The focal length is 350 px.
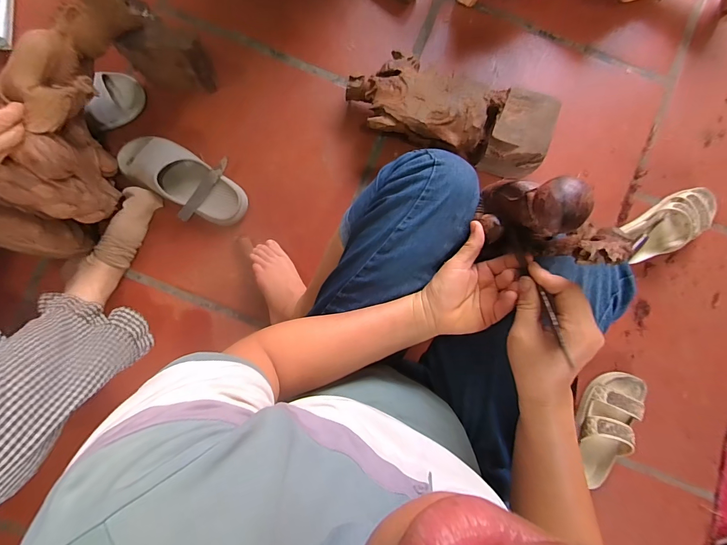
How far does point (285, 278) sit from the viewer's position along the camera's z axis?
0.634 m

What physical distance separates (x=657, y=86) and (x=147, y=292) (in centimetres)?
109.7

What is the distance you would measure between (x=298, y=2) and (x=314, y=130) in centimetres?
26.3

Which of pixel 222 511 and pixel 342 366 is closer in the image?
pixel 222 511

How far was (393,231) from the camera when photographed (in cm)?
40.5

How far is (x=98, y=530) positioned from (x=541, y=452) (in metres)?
0.349

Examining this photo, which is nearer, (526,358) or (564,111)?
(526,358)

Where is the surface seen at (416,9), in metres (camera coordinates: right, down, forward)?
(0.108, -0.540, 0.725)

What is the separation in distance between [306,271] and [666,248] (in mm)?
681

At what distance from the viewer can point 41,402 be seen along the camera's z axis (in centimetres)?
40.2

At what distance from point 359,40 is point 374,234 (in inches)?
20.05

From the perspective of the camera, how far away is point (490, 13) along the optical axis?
734 mm

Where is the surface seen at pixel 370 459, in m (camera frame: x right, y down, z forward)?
(0.006, 0.143, 0.271)

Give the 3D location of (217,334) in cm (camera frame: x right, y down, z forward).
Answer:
(-28.2, 11.9, 67.9)

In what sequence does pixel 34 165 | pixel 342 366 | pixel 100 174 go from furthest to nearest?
pixel 100 174 → pixel 34 165 → pixel 342 366

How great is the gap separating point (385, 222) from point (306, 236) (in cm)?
30.3

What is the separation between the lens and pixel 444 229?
40.7 cm

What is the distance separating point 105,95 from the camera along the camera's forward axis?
632 mm

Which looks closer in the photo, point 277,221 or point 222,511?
point 222,511

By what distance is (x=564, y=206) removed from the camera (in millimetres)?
296

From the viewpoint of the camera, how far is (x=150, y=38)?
0.578 metres

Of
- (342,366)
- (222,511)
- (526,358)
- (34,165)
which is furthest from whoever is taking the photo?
(34,165)

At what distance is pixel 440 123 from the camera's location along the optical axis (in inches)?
24.96
